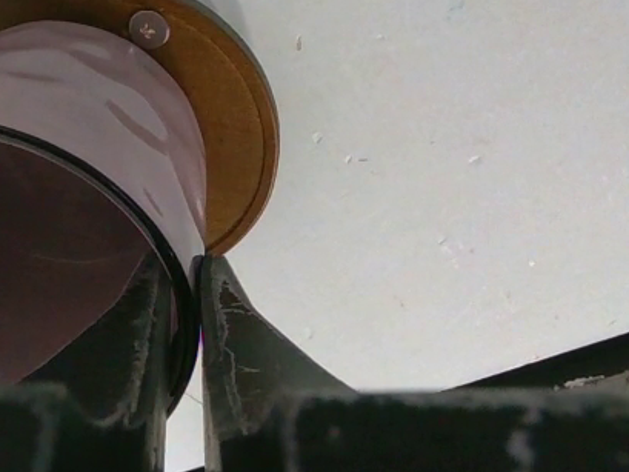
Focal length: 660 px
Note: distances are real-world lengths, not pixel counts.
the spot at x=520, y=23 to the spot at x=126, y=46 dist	12.0 centimetres
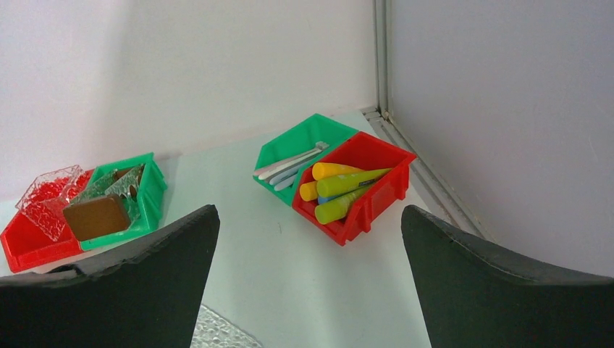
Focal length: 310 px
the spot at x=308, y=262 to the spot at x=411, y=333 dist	16.9 centimetres
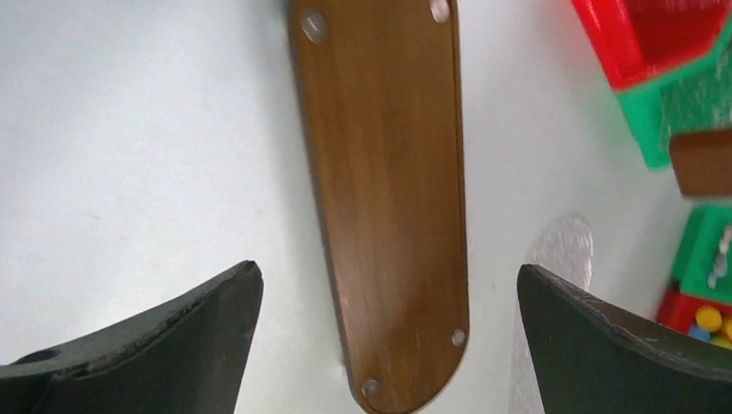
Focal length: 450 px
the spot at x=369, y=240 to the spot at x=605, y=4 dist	23.6 centimetres
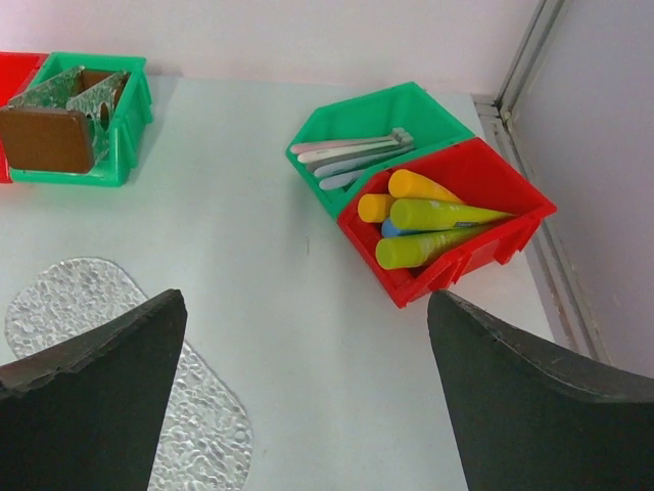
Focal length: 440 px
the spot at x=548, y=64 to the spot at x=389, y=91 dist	25.6 centimetres
